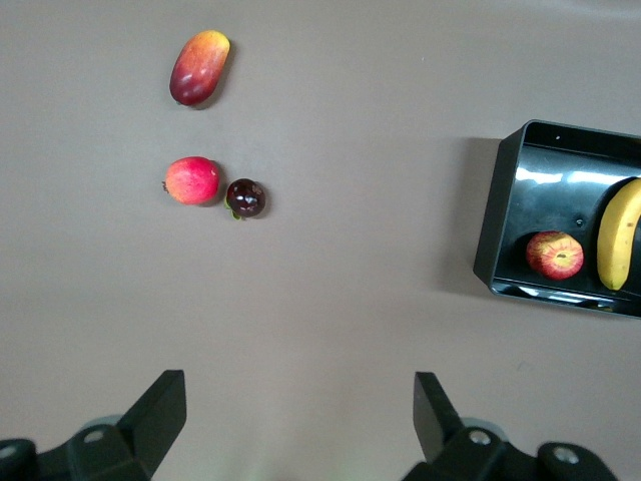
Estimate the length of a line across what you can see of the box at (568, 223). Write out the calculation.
Physical span ≈ 27.6 cm
Edge pixels: (555, 304), (584, 128)
Apparent span = √((584 - 555)² + (304 - 128)²) = 178 px
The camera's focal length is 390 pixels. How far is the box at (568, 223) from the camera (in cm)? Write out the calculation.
Distance = focal length × physical span / apparent span = 390 × 27.6 / 178 = 60.5 cm
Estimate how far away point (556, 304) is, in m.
0.577
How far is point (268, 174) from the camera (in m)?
0.633
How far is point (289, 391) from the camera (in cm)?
67.6
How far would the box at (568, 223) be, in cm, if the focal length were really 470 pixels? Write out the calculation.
Distance = focal length × physical span / apparent span = 470 × 27.6 / 178 = 72.9 cm
